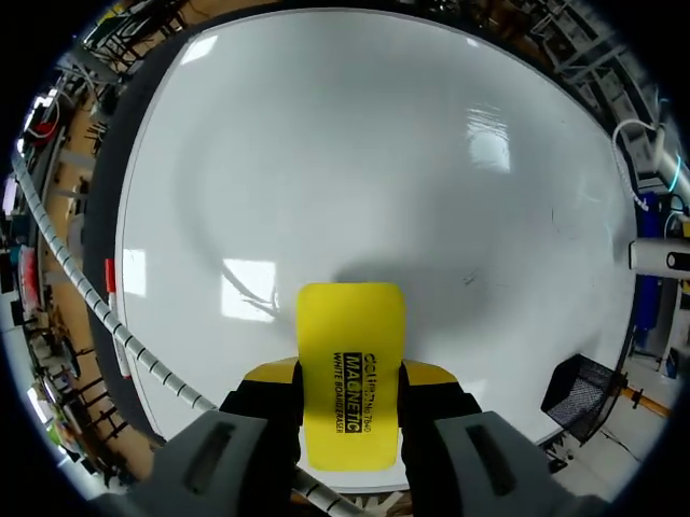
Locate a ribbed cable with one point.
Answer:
[140, 349]

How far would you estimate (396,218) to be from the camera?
0.15 meters

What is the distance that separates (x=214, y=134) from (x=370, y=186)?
0.466 feet

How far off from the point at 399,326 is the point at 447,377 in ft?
0.10

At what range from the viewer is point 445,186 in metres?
0.15

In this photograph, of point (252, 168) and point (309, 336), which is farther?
point (252, 168)

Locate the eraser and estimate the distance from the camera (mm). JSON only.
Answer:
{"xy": [352, 355], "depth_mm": 94}

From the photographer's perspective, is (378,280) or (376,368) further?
(378,280)

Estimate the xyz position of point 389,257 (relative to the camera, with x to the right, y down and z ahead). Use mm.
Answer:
(27, -4, 155)

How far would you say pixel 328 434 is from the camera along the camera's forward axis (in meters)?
0.09

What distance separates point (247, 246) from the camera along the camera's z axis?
15.1 centimetres

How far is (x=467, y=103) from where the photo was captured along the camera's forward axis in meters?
0.15

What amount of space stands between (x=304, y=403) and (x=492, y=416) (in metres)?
0.08

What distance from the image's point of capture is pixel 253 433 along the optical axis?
46 millimetres

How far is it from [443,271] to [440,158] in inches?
3.44

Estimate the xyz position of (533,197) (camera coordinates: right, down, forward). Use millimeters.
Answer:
(173, -63, 157)

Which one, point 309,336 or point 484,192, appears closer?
point 309,336

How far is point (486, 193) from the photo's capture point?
15.6 centimetres

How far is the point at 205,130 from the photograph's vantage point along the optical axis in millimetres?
144
